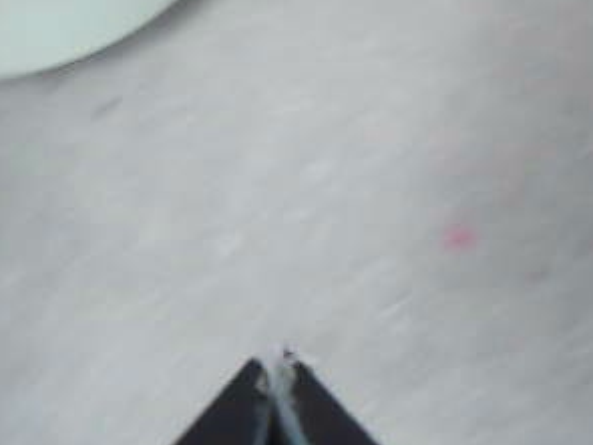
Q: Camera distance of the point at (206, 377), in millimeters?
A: I'd estimate 363 mm.
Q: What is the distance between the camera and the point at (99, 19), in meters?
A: I'd say 0.331 m.
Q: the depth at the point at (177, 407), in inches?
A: Estimated at 14.1 in.
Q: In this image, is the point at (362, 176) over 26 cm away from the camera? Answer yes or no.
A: yes
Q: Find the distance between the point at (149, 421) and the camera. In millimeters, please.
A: The depth is 356 mm.
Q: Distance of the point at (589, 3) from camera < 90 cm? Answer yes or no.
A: yes
